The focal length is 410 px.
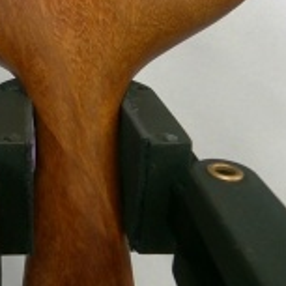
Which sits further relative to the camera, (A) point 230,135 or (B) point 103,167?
(A) point 230,135

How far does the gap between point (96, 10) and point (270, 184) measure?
0.509ft

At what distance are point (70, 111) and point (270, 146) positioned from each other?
16.4 centimetres

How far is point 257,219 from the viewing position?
66 millimetres

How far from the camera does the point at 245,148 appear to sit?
221 mm

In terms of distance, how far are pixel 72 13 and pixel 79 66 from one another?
1.0cm

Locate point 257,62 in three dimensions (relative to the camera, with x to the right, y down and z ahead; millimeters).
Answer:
(64, -47, 257)

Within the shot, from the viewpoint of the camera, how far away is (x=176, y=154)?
3.07 inches

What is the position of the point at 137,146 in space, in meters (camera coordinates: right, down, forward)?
(-0.001, 0.001, 0.079)

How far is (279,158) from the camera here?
0.22m

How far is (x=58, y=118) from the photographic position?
79mm

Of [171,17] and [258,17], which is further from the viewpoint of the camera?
[258,17]

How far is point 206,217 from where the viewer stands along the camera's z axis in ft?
0.23

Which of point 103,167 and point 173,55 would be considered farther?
point 173,55

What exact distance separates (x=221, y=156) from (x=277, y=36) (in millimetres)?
99

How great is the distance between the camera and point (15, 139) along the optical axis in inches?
2.82

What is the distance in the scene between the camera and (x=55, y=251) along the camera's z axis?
7.8 cm

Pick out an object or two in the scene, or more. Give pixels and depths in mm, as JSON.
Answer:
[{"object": "hairbrush handle", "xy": [75, 178], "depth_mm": 81}]
